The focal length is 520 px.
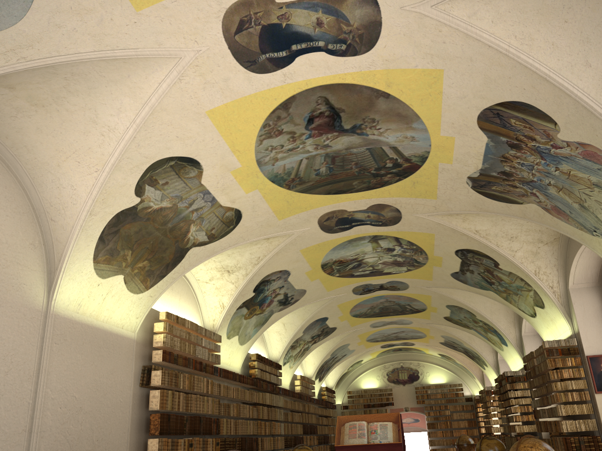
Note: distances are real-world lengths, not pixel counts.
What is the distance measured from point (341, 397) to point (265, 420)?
18.6m

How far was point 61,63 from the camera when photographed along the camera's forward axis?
7414 millimetres

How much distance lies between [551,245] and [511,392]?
931 cm

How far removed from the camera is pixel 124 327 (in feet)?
40.2

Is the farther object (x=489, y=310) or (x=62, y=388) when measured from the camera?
(x=489, y=310)

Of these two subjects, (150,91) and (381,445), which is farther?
(381,445)

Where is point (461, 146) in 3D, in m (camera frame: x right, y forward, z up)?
(3.33, 10.79, 1.85)

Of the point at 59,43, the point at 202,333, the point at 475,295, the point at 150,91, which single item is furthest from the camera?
the point at 475,295

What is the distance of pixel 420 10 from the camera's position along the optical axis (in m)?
7.57

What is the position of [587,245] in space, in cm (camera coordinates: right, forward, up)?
(626, 1141, -20)

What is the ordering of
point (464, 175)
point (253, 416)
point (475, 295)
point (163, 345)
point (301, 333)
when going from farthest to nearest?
point (301, 333), point (475, 295), point (253, 416), point (163, 345), point (464, 175)

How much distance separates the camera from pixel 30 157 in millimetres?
9278

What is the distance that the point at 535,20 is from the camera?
7.42m

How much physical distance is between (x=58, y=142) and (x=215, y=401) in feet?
31.1

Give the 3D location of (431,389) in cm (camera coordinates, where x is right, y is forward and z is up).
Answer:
(972, 3891, -1149)

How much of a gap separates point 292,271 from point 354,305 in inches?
293

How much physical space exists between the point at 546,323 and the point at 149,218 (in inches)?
511

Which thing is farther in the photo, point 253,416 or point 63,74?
point 253,416

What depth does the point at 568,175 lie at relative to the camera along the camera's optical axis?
993cm

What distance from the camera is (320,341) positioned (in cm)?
2788

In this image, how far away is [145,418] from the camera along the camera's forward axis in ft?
42.2

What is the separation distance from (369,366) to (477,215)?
28.4 meters

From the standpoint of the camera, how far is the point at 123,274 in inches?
457
